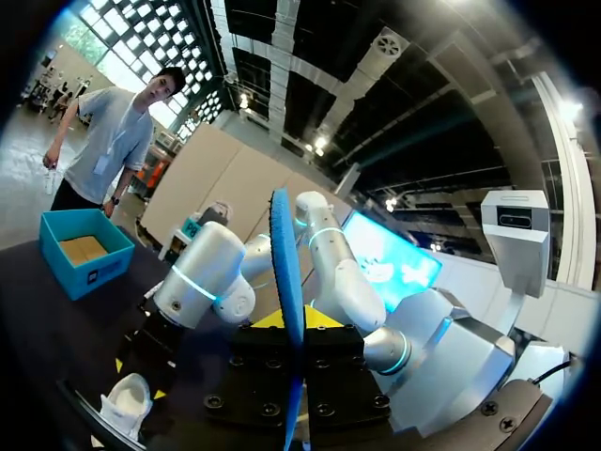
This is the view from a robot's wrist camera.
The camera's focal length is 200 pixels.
Input: From this vantage point, how far off is the spot at pixel (434, 334)? Reply in plain English.
Output: From the lens, the spot at pixel (434, 334) is about 0.3 metres away.
Input: From this vantage point, how far off is the spot at pixel (211, 151)? Reply in plain English.
Output: From the lens, the spot at pixel (211, 151) is about 2.3 metres away.
Input: From this vantage point, how far off is the spot at pixel (410, 310)? Reply in plain English.
Output: From the lens, the spot at pixel (410, 310) is about 0.5 metres away.
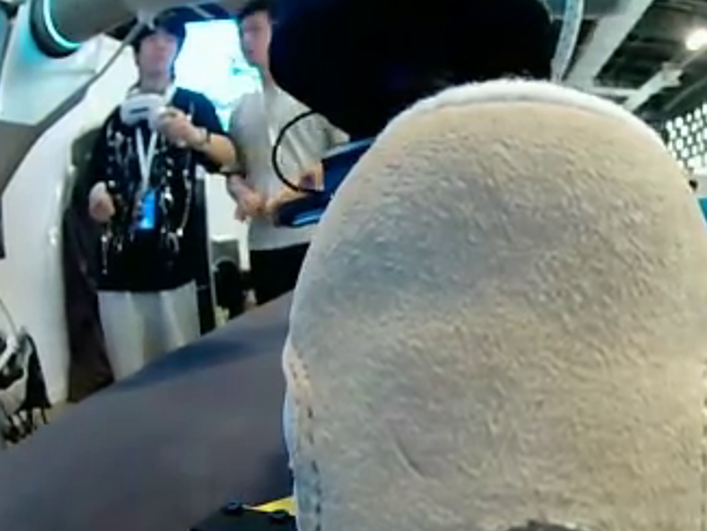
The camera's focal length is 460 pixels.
Input: From this vantage point, how far off is the spot at pixel (133, 362)? Reply in plain English.
Output: From the lens, the spot at pixel (133, 362) is about 1.5 metres away.
Input: From this vantage point, how far off is the spot at pixel (190, 377)? Reply in plain English.
Output: From the lens, the spot at pixel (190, 377) is about 0.4 metres away.
